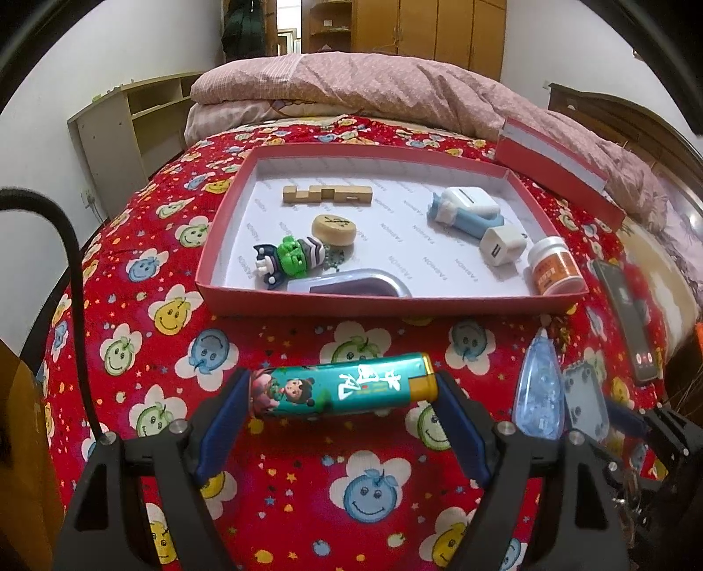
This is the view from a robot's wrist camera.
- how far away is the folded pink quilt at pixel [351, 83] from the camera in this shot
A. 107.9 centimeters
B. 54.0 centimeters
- B
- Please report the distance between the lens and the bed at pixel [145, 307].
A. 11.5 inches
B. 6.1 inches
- B
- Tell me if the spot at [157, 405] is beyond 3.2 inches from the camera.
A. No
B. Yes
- B
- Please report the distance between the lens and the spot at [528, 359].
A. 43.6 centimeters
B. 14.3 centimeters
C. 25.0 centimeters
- B
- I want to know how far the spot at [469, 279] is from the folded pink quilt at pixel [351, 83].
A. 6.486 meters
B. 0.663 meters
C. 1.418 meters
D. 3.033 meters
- B
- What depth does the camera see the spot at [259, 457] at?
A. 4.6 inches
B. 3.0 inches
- A
